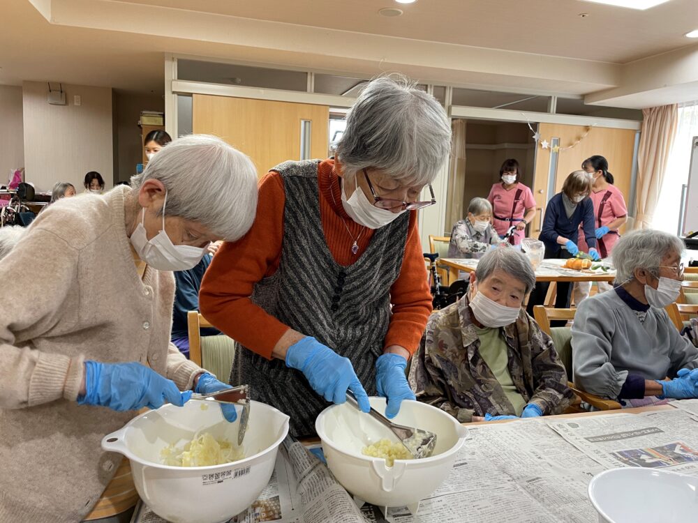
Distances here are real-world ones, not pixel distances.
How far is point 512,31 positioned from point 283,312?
4586mm

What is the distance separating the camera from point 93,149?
25.4ft

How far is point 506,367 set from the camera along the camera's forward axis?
1.82 meters

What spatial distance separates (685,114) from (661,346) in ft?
18.9

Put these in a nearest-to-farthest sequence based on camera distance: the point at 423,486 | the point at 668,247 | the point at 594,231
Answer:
1. the point at 423,486
2. the point at 668,247
3. the point at 594,231

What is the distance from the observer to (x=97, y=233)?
2.88ft

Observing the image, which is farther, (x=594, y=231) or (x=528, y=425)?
(x=594, y=231)

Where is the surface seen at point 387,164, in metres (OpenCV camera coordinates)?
(0.07, -0.19, 0.94)

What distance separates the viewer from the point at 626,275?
1972 millimetres

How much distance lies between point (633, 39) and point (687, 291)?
3.03m

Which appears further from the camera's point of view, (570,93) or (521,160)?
(521,160)

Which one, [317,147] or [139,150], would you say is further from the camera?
[139,150]

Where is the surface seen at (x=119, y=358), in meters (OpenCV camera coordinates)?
(-0.45, 0.19, 0.95)

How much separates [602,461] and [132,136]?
8.90m

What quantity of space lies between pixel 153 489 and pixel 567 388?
1485 millimetres

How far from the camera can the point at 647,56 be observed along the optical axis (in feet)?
17.8

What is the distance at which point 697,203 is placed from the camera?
583cm

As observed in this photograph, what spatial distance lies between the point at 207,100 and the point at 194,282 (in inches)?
133

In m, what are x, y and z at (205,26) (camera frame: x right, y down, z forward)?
(-1.32, -2.17, 4.49)

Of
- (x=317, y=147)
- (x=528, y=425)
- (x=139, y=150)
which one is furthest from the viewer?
(x=139, y=150)

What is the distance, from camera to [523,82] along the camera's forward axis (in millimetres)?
5898

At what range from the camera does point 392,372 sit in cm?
110

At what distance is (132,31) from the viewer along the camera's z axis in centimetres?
434
